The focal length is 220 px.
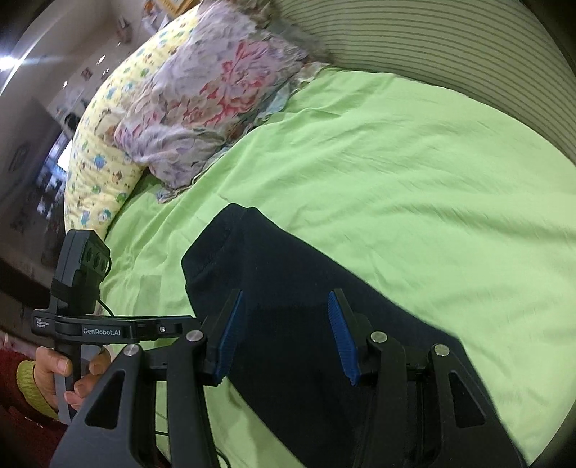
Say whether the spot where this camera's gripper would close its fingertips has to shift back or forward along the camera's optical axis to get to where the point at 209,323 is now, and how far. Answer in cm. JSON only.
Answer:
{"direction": "back", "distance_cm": 4.3}

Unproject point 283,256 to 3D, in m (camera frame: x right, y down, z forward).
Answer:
(-0.004, 0.014, 0.197)

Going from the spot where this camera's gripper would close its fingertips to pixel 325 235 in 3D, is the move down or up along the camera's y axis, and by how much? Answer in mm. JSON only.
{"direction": "up", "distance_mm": 41}

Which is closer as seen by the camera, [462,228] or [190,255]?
[462,228]

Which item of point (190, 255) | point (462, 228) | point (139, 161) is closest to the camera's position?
point (462, 228)

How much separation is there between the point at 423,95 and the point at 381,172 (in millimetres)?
136

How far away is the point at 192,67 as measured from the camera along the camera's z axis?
0.282 meters

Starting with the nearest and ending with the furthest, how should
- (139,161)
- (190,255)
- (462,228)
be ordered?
1. (462,228)
2. (190,255)
3. (139,161)

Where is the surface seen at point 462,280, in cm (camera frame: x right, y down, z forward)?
(14.7, 3.3, 14.2)

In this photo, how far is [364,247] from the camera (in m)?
0.190

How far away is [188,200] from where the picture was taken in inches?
11.93

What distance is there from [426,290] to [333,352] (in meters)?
0.090

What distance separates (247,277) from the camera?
20.2 cm

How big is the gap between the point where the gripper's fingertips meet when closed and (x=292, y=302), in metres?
0.053

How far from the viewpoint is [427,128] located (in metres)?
0.191

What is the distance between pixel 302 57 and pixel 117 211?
0.477m

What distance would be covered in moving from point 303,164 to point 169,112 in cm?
28.0

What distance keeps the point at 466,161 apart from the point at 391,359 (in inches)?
8.37

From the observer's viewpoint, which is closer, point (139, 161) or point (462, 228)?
point (462, 228)

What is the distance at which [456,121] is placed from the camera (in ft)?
0.554

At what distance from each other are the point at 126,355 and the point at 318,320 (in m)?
0.139

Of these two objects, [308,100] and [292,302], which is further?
[308,100]

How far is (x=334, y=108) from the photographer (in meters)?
0.286

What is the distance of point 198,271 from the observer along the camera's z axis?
0.229m

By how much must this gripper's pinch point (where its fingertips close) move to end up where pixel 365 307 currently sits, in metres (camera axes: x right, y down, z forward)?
(0.058, 0.014, 0.027)

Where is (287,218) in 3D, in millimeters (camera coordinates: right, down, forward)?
(-1, -25, 252)

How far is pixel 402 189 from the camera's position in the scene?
19.3cm
